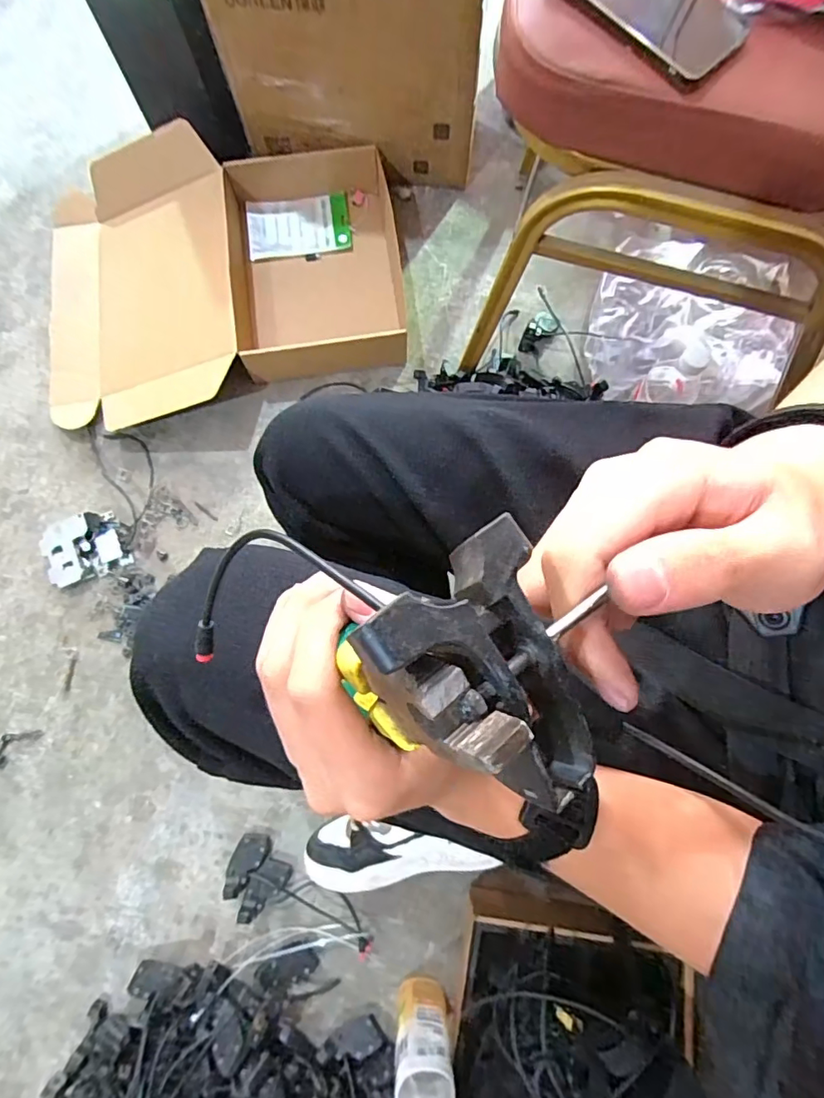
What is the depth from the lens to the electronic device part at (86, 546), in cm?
79.5
